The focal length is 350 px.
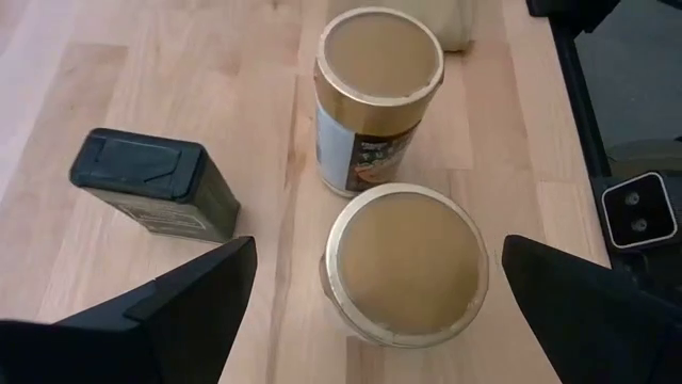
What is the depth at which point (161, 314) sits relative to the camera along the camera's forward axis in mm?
62

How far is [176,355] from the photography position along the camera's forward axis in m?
0.07

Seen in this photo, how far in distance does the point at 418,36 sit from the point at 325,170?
97 millimetres

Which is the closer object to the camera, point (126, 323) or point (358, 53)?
point (126, 323)

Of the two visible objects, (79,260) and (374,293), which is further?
(79,260)

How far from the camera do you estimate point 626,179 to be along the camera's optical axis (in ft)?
0.80

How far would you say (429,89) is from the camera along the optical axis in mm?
149

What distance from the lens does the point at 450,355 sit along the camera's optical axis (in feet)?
0.70

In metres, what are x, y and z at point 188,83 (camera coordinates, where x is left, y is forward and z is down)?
(0.125, 0.276, -0.089)

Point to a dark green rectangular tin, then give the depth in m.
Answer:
(155, 184), 0.157 m

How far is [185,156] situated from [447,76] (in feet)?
0.74

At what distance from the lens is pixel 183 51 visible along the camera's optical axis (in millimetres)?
287

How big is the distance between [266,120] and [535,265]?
0.22 m

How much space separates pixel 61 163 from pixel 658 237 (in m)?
0.40

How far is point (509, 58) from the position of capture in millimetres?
308

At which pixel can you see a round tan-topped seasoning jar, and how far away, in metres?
(403,261), 0.121 metres

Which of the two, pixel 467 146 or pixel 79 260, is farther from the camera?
pixel 467 146

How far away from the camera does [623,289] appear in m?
0.07

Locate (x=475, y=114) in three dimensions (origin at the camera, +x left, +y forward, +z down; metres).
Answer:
(-0.108, 0.282, -0.066)
